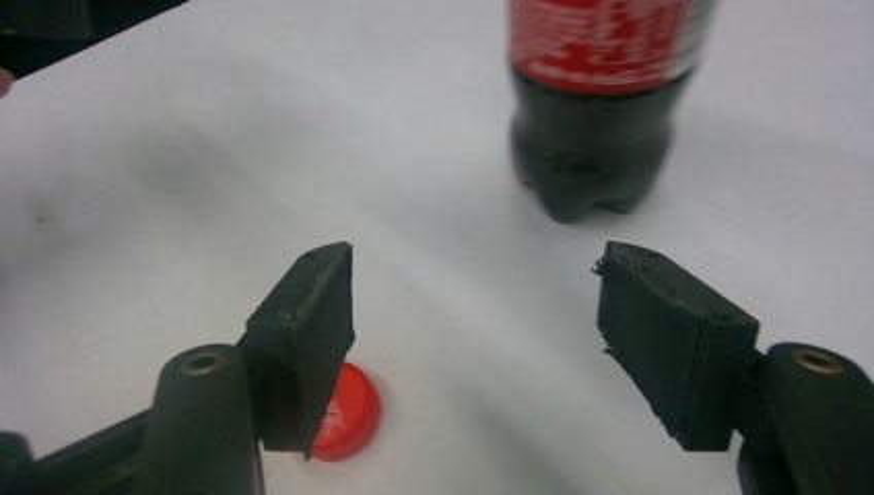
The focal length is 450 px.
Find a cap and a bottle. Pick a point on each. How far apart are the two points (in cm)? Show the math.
Cap: at (351, 407), depth ≈ 14.3 cm
Bottle: at (592, 124), depth ≈ 14.4 cm
Difference across the image ≈ 11.9 cm
Depth difference = 14.4 - 14.3 = 0.1 cm
Total distance = sqrt(difference across the image^2 + depth difference^2) = sqrt(11.9^2 + 0.1^2) = 11.9 cm
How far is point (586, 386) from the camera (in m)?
0.145
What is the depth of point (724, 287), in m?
0.158
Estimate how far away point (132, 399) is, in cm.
16.8
